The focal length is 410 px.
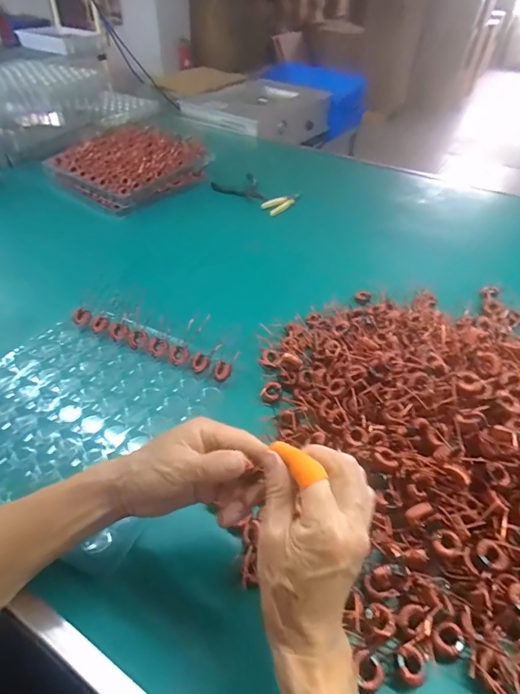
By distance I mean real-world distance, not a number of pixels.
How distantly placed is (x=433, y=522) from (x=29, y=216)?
3.302ft

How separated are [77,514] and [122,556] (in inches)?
3.25

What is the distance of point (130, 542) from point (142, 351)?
0.251 metres

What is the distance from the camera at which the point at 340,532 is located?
24.6 cm

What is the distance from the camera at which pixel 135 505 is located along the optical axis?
0.325 meters

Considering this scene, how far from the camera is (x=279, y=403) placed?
501mm

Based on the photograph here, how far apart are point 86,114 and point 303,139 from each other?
0.751 metres

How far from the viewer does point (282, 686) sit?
0.245 m

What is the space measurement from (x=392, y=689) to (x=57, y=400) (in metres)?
0.435

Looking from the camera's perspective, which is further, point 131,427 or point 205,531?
point 131,427

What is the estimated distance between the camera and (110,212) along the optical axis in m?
0.862

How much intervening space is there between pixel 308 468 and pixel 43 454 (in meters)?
0.315

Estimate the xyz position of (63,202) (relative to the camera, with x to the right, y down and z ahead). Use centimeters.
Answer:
(-42.5, -31.2, 88.0)

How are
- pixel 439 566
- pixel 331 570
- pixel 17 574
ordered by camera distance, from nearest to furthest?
pixel 331 570, pixel 17 574, pixel 439 566

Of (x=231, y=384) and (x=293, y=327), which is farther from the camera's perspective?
(x=293, y=327)

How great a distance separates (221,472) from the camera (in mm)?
302

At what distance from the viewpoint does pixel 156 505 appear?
0.331m

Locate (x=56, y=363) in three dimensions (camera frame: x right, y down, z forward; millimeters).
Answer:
(-263, 21, 528)

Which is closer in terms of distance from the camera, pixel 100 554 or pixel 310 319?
pixel 100 554

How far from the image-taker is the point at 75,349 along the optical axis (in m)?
0.551

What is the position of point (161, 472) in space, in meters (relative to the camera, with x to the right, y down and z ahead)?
(-0.074, 0.094, 0.303)

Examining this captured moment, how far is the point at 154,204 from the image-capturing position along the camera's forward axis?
0.887 m

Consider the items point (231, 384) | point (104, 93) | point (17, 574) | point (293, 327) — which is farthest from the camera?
point (104, 93)
